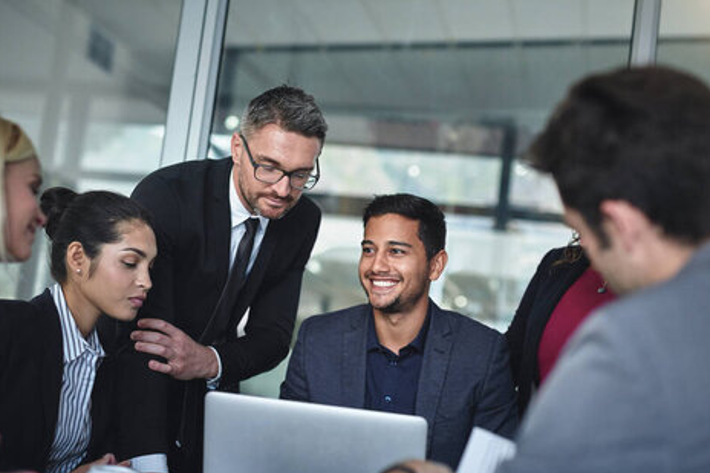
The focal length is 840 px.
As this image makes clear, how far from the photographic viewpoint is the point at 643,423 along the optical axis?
3.47ft

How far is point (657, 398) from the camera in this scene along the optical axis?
3.49 ft

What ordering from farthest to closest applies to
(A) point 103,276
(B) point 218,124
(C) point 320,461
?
1. (B) point 218,124
2. (A) point 103,276
3. (C) point 320,461

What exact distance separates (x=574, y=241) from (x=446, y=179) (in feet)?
12.2

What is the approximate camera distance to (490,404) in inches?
103

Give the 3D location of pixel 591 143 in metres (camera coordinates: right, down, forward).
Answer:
(0.35, -0.14, 1.24)

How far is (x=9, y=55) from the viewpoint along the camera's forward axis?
14.8ft

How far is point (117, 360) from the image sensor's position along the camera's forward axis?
261 centimetres

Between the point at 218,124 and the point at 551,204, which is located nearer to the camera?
the point at 218,124

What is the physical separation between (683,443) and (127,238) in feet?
6.51

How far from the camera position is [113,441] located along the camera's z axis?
101 inches

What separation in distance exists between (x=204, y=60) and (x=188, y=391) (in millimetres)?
1602

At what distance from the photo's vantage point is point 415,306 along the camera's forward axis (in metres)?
2.89

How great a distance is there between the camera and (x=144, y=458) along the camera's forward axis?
94.6 inches

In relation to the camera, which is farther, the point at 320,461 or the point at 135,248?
the point at 135,248

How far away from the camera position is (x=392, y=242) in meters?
2.92

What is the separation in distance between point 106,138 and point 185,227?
214cm

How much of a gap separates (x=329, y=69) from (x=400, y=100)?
0.61 metres

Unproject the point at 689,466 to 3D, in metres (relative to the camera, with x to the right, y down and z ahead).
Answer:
(0.43, 0.30, 1.07)

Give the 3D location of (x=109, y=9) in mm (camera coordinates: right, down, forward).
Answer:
(-1305, -1203, 4456)

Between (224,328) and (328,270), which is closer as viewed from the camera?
(224,328)

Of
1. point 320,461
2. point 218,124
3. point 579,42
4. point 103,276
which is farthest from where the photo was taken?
point 579,42

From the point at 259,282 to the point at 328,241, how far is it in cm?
298
